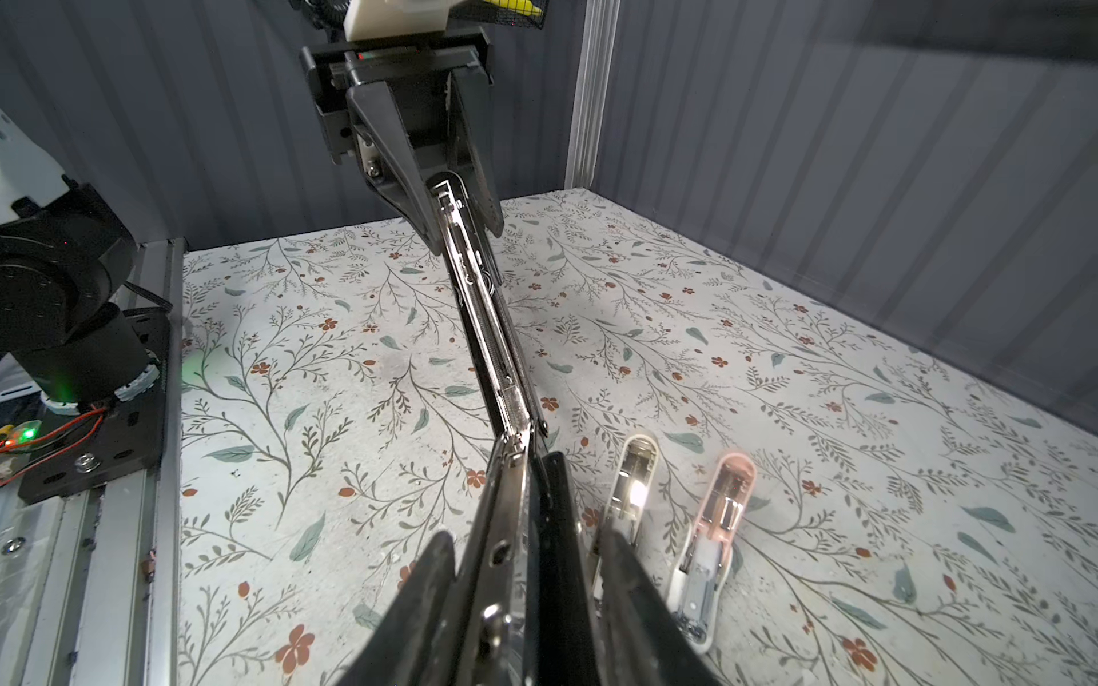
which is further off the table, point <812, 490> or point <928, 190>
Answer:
Point <928, 190> is higher.
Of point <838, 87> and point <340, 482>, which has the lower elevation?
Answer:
It's point <340, 482>.
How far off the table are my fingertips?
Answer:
The tips are 16.1 centimeters up.
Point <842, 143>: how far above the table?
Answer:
Its height is 17.2 centimeters.
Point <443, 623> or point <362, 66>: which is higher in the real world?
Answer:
Point <362, 66> is higher.
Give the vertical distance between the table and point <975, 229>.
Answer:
Its height is 12.3 centimeters.
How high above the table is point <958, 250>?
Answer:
It's 9.9 centimeters up.
